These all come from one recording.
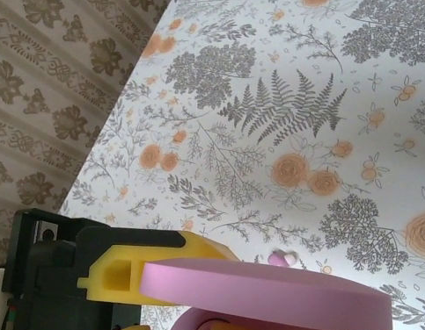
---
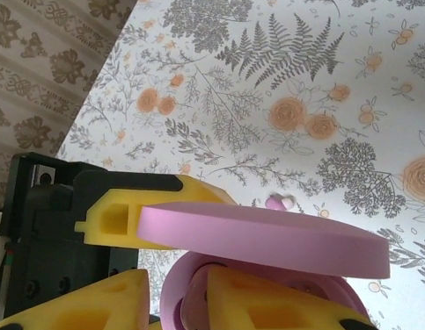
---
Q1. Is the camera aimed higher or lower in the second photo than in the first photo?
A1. lower

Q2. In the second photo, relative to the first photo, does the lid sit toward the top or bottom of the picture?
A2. top

